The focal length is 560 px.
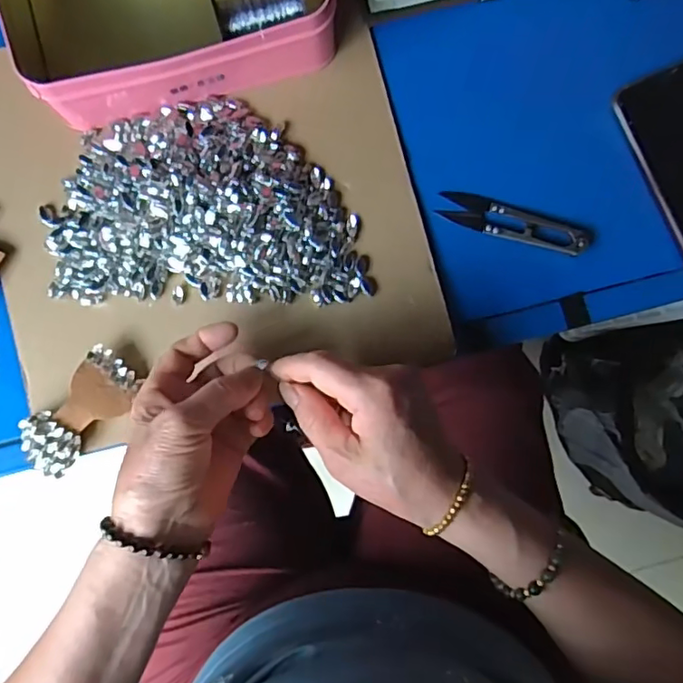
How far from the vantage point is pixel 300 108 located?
0.399 m

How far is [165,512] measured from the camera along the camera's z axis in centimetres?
27.9

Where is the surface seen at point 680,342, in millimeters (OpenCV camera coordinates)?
(546, 2, 905)

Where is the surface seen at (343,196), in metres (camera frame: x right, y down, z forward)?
(0.002, -0.101, 0.393)

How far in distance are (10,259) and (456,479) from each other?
0.334 meters

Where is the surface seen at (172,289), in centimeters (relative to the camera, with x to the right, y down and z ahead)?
(-11.7, -3.6, 39.1)

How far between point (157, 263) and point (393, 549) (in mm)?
328

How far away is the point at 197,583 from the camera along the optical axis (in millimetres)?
447

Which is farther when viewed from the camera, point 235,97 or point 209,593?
point 209,593

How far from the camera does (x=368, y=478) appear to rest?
297 mm

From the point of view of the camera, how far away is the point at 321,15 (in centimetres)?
35.1

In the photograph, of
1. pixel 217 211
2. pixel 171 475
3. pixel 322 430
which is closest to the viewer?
pixel 171 475

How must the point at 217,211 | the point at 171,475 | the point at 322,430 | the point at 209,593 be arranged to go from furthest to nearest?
1. the point at 209,593
2. the point at 217,211
3. the point at 322,430
4. the point at 171,475

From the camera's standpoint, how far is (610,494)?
0.910m

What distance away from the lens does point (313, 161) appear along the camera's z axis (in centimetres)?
39.6

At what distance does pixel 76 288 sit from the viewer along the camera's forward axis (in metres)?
0.388

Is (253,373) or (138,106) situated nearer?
(253,373)

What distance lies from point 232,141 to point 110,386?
0.184 meters

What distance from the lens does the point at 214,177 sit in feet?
1.232

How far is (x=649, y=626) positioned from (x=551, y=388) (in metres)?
0.669

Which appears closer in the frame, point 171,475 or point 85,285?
point 171,475

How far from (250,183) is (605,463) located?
0.704 metres

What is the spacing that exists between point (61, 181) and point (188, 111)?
10.1 centimetres
